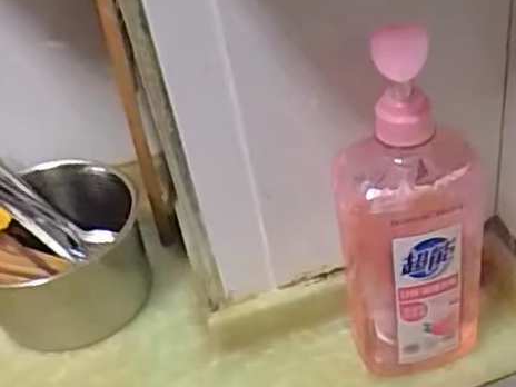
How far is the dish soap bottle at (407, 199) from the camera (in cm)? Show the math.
Edge pixels: (389, 26), (429, 368)
Real size ~ 23.4 cm
Apparent size = sqrt((429 - 389)**2 + (368 - 26)**2) = 344 px
Focal length ~ 750 px
Distance = focal length * real size / apparent size = 750 * 23.4 / 344 = 51.0 cm
